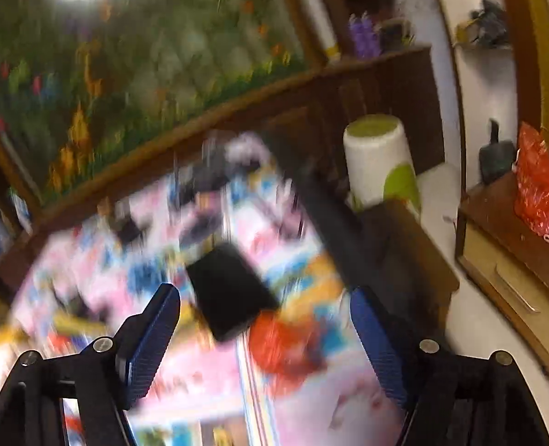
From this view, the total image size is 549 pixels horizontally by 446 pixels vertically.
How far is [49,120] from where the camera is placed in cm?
110.6

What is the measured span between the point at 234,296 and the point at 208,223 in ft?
0.616

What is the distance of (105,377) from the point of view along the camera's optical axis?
0.184 feet

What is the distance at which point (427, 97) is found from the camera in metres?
1.294

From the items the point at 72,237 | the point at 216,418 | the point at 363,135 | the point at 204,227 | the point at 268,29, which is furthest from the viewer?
the point at 268,29

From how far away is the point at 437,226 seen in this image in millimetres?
1216

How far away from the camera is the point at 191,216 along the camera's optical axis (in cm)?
50.5

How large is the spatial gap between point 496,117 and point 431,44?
53.8 cm

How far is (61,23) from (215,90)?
0.962 metres

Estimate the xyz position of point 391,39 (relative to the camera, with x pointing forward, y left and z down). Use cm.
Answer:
(113.2, -61.1, -92.7)

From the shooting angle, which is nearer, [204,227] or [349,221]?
[349,221]

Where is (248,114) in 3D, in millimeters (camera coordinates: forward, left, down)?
(1298, 124, -527)

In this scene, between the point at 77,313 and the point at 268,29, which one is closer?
the point at 77,313

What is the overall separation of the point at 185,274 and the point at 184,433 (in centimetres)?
22.6

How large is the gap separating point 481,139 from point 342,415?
130.2cm

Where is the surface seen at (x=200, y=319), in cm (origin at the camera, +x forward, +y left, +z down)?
(29.8, 8.2, 11.0)

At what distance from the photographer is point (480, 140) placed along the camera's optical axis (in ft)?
3.224

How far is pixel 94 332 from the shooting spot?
0.290 metres

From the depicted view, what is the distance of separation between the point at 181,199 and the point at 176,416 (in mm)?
413

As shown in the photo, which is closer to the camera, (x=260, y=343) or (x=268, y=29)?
(x=260, y=343)

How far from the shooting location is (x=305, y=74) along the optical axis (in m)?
1.241

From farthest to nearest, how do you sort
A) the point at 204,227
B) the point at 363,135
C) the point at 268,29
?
the point at 268,29, the point at 363,135, the point at 204,227

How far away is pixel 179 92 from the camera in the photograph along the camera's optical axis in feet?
4.159
